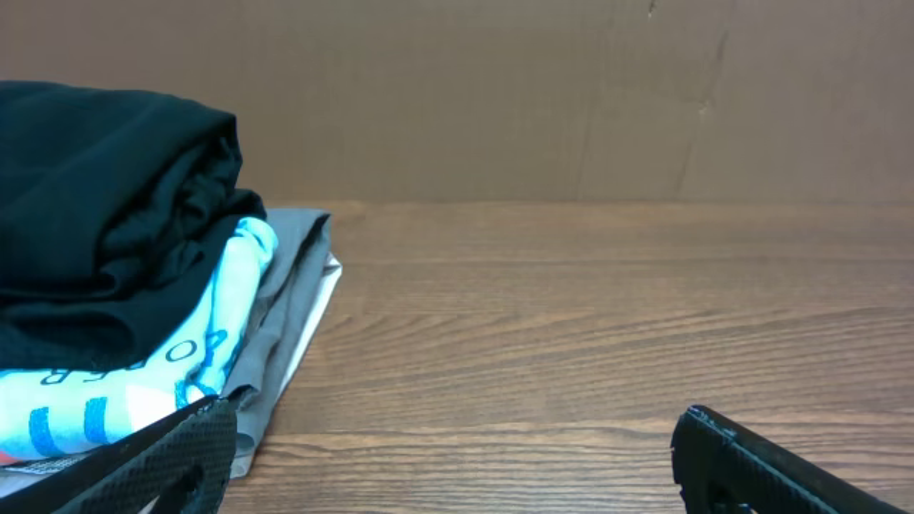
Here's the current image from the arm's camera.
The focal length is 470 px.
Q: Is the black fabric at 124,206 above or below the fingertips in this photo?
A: The black fabric at 124,206 appears above the fingertips in the photo.
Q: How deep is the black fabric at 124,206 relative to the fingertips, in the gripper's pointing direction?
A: 16.0 cm from the fingertips.
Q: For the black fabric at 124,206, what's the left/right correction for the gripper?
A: Just about 17.7 cm left.
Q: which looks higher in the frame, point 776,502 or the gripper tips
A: In the frame, the gripper tips appear higher than point 776,502.
